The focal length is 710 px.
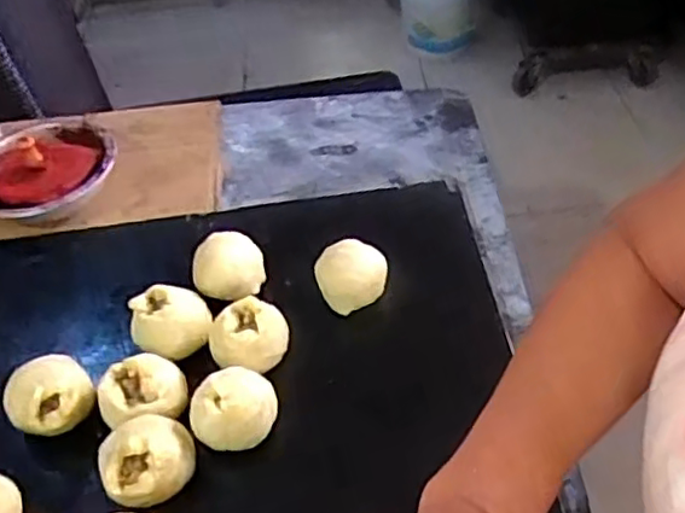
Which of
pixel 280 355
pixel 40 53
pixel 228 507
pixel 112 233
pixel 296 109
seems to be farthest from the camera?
pixel 40 53

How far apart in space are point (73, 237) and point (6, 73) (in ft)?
1.16

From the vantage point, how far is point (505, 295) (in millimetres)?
809

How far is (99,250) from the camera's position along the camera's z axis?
861 millimetres

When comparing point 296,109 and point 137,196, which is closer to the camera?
point 137,196

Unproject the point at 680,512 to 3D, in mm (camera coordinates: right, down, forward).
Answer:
(133, 101, 268)

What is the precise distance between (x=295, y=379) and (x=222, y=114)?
50.9 cm

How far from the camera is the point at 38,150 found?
931 mm

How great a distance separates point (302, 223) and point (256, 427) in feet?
0.97

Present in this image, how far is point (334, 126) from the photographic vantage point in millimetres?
1053

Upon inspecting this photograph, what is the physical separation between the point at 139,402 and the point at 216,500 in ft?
0.37

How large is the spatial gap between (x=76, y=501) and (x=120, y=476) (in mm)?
70

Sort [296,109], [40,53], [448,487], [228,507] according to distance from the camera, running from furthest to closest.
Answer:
1. [40,53]
2. [296,109]
3. [228,507]
4. [448,487]

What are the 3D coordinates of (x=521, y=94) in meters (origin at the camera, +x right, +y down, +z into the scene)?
(0.606, -0.546, 2.359)

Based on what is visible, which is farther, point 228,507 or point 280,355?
point 280,355

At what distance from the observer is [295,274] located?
0.81 metres

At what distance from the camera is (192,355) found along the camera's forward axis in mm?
753

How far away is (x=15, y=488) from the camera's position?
25.30 inches

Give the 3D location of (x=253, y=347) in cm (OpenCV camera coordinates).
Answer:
(-8.5, 8.8, 70.8)

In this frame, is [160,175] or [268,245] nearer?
[268,245]

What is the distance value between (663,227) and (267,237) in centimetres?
56.6

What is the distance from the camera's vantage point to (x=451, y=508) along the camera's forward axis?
0.32m

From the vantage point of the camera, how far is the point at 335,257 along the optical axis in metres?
0.76
